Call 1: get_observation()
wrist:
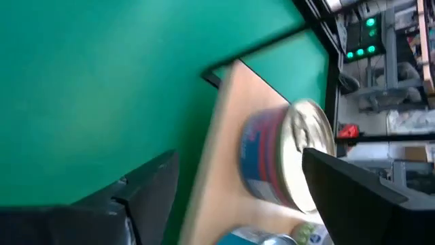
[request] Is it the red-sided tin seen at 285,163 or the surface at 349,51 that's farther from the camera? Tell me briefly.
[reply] The surface at 349,51 is more distant.
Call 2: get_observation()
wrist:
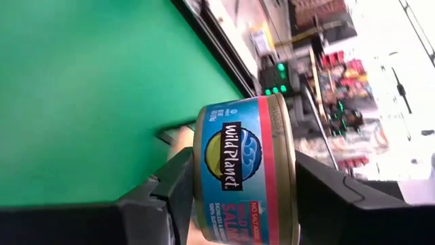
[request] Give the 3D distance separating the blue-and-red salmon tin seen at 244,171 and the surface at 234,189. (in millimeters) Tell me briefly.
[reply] The distance is about 9 millimetres.
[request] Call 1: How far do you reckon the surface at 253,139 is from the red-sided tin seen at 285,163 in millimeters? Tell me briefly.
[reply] approx 31 millimetres
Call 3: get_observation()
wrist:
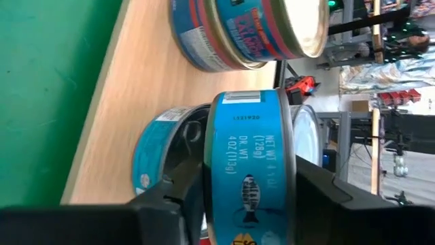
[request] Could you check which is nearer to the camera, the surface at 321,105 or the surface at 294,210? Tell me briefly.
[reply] It looks like the surface at 294,210 is nearer.
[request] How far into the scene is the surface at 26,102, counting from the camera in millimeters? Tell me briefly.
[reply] 133 millimetres from the camera.
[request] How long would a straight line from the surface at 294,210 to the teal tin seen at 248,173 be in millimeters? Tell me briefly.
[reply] I'd say 21 millimetres.
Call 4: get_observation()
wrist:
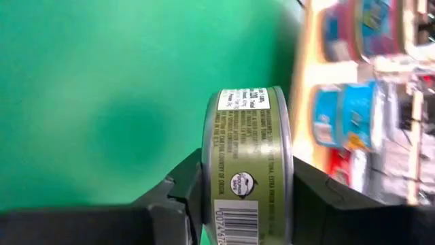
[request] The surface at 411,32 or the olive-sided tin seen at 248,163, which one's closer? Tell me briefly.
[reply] The olive-sided tin seen at 248,163 is closest.
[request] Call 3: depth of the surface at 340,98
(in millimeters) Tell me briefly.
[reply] Maybe 3919 millimetres.
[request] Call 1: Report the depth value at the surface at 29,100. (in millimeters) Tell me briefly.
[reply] About 129 millimetres from the camera.
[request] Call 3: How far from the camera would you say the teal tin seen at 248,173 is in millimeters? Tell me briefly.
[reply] About 82 millimetres.
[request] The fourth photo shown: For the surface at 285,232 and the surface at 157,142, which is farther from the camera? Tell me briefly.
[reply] It's the surface at 157,142.
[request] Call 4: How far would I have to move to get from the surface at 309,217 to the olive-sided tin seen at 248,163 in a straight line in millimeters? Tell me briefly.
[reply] approx 25 millimetres
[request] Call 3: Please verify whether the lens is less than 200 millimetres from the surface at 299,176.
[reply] yes
